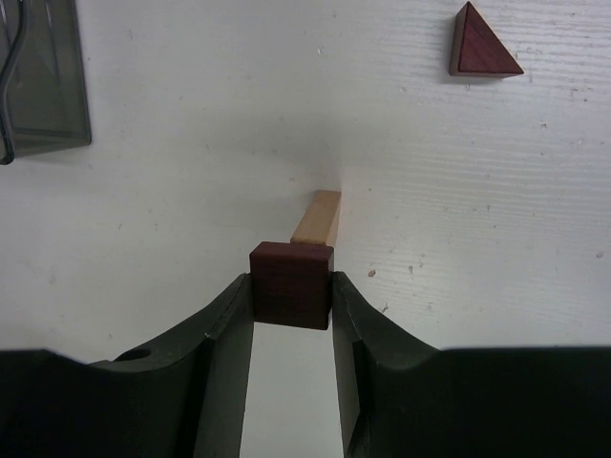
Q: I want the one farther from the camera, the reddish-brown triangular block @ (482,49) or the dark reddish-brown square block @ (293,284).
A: the reddish-brown triangular block
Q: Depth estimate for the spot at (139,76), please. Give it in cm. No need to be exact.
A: approx. 23 cm
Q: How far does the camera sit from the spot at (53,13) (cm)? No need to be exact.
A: approx. 22 cm
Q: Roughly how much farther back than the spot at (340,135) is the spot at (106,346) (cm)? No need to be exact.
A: approx. 9 cm
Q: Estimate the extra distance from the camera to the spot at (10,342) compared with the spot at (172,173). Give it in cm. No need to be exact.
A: approx. 8 cm
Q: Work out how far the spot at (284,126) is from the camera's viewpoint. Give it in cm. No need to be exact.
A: approx. 22 cm
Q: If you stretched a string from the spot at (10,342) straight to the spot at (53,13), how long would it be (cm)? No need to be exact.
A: approx. 28 cm
